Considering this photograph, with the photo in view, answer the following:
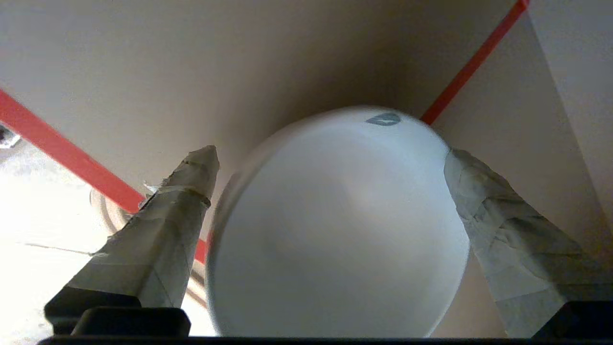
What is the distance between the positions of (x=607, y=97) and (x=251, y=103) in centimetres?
29.0

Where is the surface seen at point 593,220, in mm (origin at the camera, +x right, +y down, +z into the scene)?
(306, 48, 325)

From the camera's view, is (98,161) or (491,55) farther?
(491,55)

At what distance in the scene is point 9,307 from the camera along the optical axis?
0.53m

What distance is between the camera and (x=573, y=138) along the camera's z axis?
282 mm

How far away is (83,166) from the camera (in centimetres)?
12.9

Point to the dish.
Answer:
(334, 230)

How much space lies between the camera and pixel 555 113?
0.27 metres

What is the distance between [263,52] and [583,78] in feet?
0.86

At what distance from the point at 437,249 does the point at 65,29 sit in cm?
17.7

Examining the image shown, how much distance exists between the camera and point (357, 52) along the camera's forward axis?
174 mm

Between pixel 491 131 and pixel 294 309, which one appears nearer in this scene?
pixel 294 309

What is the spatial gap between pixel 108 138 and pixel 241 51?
7.1cm

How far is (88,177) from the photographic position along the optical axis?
131 millimetres

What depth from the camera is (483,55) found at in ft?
0.71

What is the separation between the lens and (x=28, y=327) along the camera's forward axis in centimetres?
54.7

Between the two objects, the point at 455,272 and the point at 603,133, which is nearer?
the point at 455,272

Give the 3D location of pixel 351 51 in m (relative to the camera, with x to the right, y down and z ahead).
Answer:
(0.025, -0.070, 0.173)
